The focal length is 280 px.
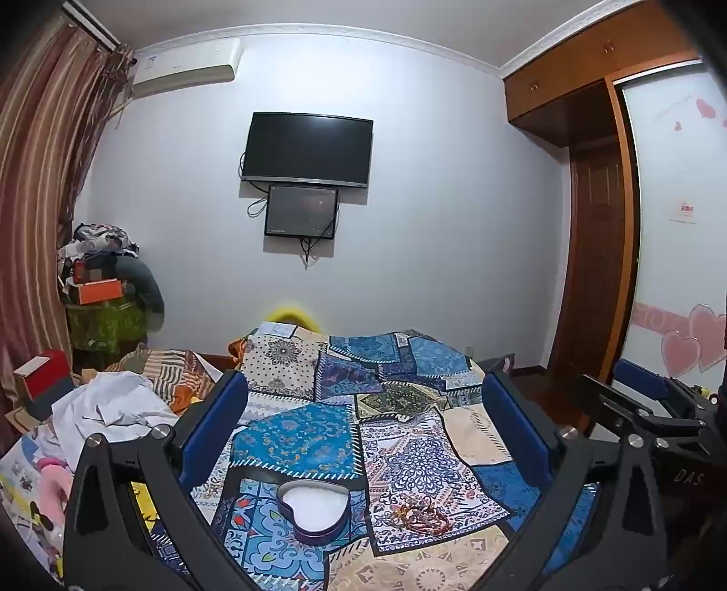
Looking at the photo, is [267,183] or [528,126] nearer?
[267,183]

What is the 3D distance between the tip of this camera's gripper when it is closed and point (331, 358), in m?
0.761

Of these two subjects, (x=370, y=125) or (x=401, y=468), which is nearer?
(x=401, y=468)

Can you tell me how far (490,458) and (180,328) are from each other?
1812 mm

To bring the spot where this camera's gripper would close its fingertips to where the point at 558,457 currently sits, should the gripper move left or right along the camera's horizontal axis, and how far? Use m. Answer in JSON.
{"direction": "right", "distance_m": 0.058}

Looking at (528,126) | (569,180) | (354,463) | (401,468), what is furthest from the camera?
(569,180)

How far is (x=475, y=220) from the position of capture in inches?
68.82

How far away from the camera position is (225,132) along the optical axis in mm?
1368

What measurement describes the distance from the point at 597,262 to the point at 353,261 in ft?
6.000

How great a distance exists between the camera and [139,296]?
1273 millimetres

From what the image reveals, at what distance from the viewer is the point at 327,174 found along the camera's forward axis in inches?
57.94

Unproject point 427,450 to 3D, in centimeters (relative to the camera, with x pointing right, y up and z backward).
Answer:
(10.2, -25.2, -39.0)

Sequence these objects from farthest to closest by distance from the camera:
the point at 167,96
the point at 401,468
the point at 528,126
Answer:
1. the point at 528,126
2. the point at 167,96
3. the point at 401,468

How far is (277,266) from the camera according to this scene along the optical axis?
62.34 inches

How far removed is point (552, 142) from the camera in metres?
1.746

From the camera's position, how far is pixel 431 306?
179.9cm

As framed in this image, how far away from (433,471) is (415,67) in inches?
86.80

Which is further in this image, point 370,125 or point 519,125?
point 519,125

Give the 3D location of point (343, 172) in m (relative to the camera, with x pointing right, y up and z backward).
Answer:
(-0.120, 0.684, -1.485)

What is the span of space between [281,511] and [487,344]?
6.484 ft

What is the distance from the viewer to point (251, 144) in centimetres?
135.6

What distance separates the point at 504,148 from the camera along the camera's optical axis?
1.700m

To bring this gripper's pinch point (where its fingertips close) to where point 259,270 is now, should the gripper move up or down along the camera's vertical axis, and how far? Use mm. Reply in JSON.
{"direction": "up", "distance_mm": 171}

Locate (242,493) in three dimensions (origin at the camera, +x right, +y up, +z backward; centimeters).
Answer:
(-17.3, -28.3, -29.3)

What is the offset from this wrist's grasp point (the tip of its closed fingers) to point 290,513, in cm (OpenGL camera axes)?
(-9.4, -24.6, -13.3)

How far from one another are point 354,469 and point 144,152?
211.2cm

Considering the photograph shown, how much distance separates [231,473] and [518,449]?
43.1 cm
